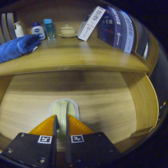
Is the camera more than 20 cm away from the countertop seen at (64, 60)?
no
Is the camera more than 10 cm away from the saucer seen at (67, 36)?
yes
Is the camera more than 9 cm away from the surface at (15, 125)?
yes
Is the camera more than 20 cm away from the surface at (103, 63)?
no
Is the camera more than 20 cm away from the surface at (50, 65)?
no
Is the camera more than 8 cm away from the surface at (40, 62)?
yes
